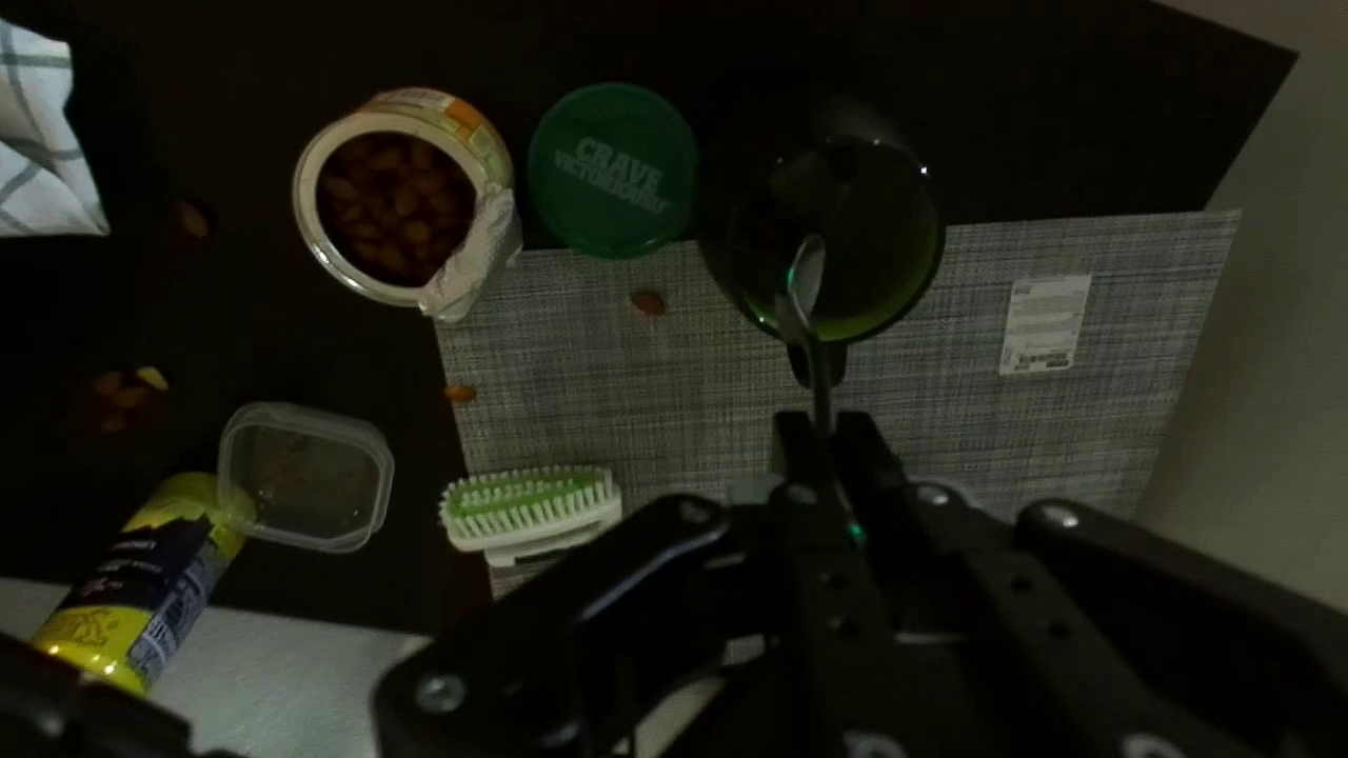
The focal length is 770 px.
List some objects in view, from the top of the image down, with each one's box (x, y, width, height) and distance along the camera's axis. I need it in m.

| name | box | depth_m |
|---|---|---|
| white checkered cloth | [0, 20, 108, 217] | 0.337 |
| green round lid | [528, 83, 170, 176] | 0.381 |
| can of almonds | [293, 87, 221, 219] | 0.347 |
| almond | [320, 174, 40, 28] | 0.340 |
| almond | [178, 201, 33, 38] | 0.383 |
| gray woven placemat | [437, 212, 803, 307] | 0.443 |
| almond | [630, 290, 37, 26] | 0.417 |
| clear plastic container | [218, 403, 176, 150] | 0.452 |
| green white scrub brush | [440, 466, 181, 100] | 0.448 |
| yellow blue bottle | [32, 473, 220, 222] | 0.362 |

